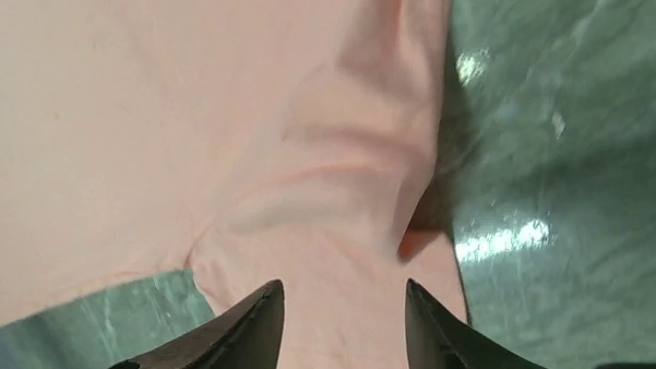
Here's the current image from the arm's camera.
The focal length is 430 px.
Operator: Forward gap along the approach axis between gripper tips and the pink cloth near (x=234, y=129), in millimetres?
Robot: 122
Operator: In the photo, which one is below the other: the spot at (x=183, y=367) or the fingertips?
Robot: the spot at (x=183, y=367)
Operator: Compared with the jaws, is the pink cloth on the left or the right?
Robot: left
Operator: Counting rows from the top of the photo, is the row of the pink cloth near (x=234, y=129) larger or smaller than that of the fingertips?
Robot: smaller
